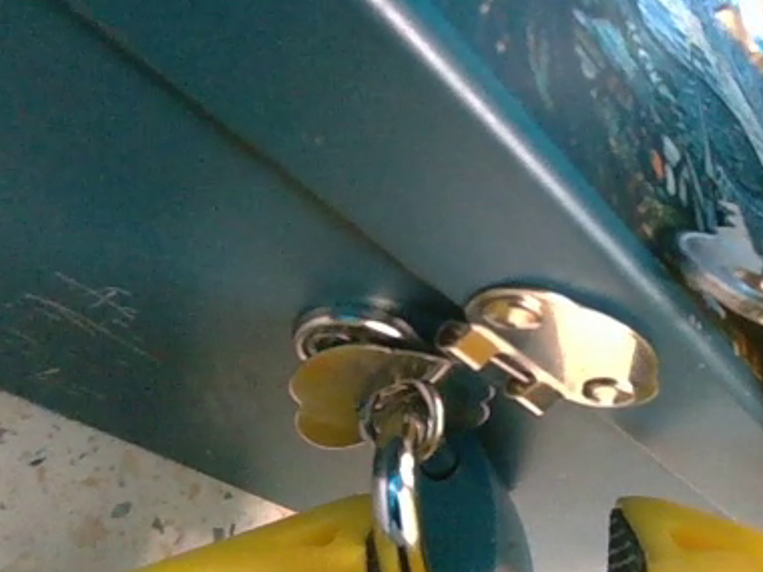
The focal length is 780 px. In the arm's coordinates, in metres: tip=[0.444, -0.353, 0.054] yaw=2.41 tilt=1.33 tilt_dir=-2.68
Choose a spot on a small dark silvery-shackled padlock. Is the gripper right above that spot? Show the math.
Small dark silvery-shackled padlock: pixel (464, 562)
Going straight down, the gripper lands at: (504, 536)
Error right in the image ≈ -0.010 m
Error up in the image ≈ -0.006 m
Image right, in the arm's axes = (cos(yaw), sin(yaw)) = (cos(2.41), sin(2.41)) = (-0.744, 0.668)
Image up, in the arm's axes = (-sin(yaw), cos(yaw)) = (-0.668, -0.744)
Move = error right · image right + error up · image up = -0.010 · (-0.744, 0.668) + (-0.006) · (-0.668, -0.744) = (0.011, -0.002) m
New position = tip + move = (0.444, -0.353) + (0.011, -0.002) = (0.455, -0.355) m
Length of the move = √(0.011² + (-0.002)²) = 0.011 m
Lined up (within 0.02 m)? 0.011 < 0.02, so yes
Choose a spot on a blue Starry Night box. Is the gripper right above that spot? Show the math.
Blue Starry Night box: pixel (256, 71)
Going straight down, the gripper lands at: (504, 536)
Error right in the image ≈ -0.062 m
Error up in the image ≈ 0.006 m
Image right, in the arm's axes = (cos(yaw), sin(yaw)) = (cos(2.41), sin(2.41)) = (-0.744, 0.668)
Image up, in the arm's axes = (-sin(yaw), cos(yaw)) = (-0.668, -0.744)
Move = error right · image right + error up · image up = -0.062 · (-0.744, 0.668) + 0.006 · (-0.668, -0.744) = (0.042, -0.046) m
New position = tip + move = (0.444, -0.353) + (0.042, -0.046) = (0.486, -0.399) m
Length of the move = √(0.042² + (-0.046)²) = 0.062 m
Lined up (within 0.02 m)? 0.062 ≥ 0.02, so no
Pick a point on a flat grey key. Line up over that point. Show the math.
Flat grey key: pixel (719, 265)
Going straight down, the gripper lands at: (504, 536)
Error right in the image ≈ -0.024 m, ignoring height (the point only appears right of the landing spot because of the viewpoint)
Error up in the image ≈ 0.010 m
Image right, in the arm's axes = (cos(yaw), sin(yaw)) = (cos(2.41), sin(2.41)) = (-0.744, 0.668)
Image up, in the arm's axes = (-sin(yaw), cos(yaw)) = (-0.668, -0.744)
Move = error right · image right + error up · image up = -0.024 · (-0.744, 0.668) + 0.010 · (-0.668, -0.744) = (0.011, -0.023) m
New position = tip + move = (0.444, -0.353) + (0.011, -0.023) = (0.455, -0.376) m
Length of the move = √(0.011² + (-0.023)²) = 0.025 m
Lined up before the move (within 0.02 m)? 0.025 ≥ 0.02, so no
